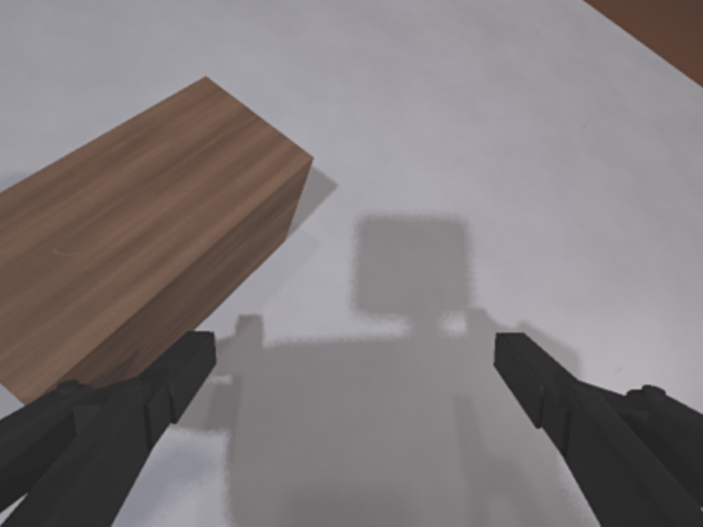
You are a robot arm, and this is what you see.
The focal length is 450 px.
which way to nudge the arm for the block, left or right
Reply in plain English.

Hmm, left.

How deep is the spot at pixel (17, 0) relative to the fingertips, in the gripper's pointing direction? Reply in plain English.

13.7 centimetres forward.

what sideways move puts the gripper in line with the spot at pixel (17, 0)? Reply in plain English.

19.1 centimetres to the left to line up with the spot at pixel (17, 0).

